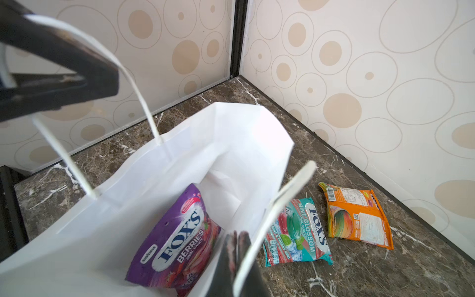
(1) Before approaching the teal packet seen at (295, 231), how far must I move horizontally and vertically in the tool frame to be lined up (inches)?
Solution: 5.1 to the right / 9.0 down
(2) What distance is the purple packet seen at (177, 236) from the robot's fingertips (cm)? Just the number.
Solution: 10.7
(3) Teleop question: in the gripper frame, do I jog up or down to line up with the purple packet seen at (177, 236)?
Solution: down
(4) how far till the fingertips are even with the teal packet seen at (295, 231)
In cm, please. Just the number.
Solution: 18.3
